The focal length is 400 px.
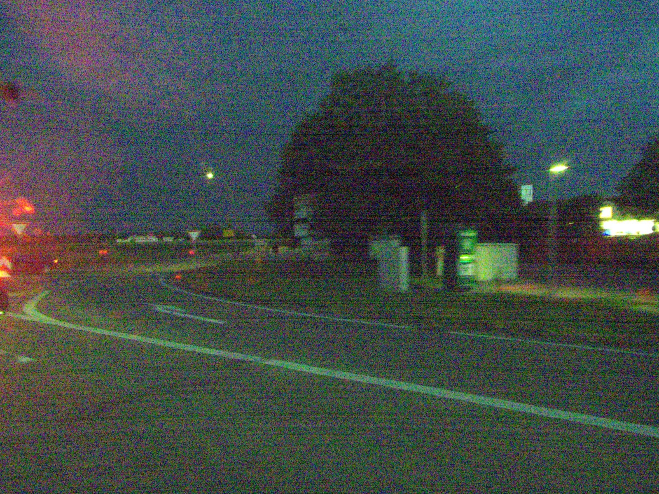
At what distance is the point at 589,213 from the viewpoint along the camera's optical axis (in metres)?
31.0

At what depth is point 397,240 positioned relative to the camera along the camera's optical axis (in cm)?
2432

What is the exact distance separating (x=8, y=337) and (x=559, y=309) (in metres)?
12.1

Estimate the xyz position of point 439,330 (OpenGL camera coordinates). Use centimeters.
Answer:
(227, -166, -842)

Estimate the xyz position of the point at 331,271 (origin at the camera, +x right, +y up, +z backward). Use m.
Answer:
(0.12, -1.37, -23.15)

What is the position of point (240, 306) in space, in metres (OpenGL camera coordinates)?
(-2.65, -1.68, -11.91)

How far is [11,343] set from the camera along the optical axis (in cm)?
666

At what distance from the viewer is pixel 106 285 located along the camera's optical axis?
61.2 feet

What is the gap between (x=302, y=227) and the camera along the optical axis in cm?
3079

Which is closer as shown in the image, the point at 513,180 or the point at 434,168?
the point at 434,168

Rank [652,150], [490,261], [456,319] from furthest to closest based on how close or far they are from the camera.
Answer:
[652,150] > [490,261] > [456,319]

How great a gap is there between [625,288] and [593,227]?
15.6 m

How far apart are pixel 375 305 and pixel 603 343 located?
5326 millimetres

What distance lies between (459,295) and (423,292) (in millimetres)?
1360

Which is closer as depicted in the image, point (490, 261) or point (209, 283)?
point (209, 283)

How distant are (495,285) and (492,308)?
7.82 metres

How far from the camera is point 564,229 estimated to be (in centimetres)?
3135

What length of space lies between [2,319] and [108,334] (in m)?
2.71

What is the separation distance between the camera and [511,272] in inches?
822

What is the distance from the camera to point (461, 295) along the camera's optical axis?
42.0 ft

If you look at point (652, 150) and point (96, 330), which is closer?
point (96, 330)

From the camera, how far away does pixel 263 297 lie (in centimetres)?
1303

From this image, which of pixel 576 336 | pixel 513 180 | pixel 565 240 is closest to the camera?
pixel 576 336
